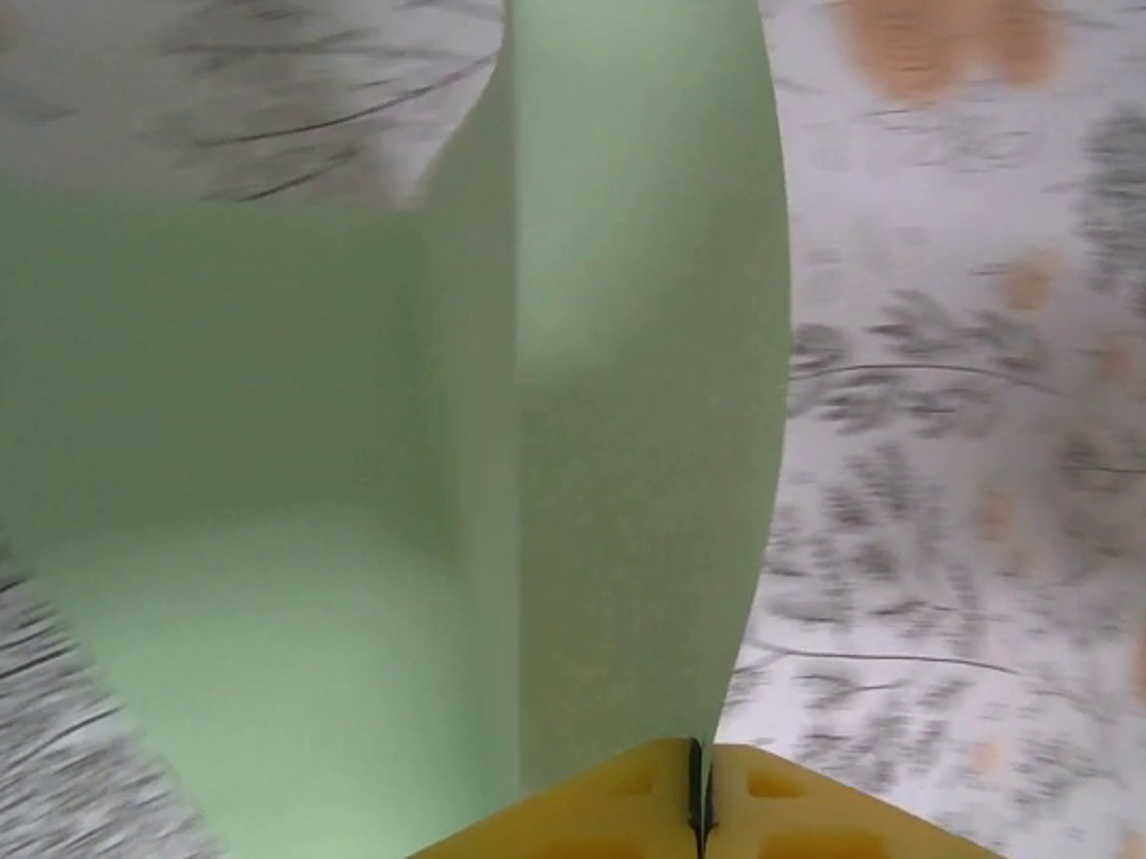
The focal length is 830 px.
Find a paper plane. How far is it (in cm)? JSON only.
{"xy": [615, 354], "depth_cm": 11.1}
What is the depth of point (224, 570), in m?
0.13
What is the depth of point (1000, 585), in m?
0.23
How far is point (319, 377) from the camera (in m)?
0.13
